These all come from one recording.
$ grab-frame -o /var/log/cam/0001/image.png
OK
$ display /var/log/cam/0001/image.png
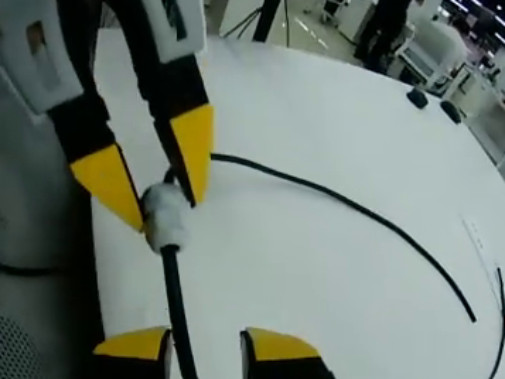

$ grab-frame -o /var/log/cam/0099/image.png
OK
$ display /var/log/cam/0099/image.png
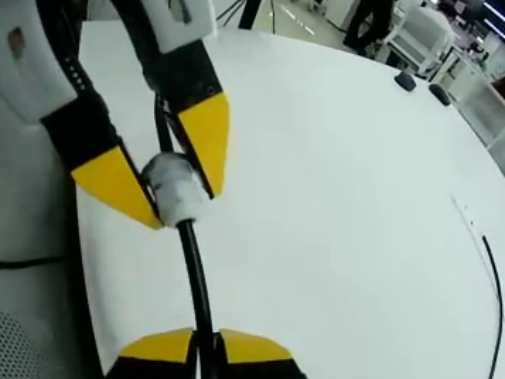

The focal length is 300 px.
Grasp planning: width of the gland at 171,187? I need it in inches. 0.8 in
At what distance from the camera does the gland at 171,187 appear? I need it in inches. 4.7 in
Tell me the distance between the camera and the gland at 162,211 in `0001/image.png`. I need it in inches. 5.1 in
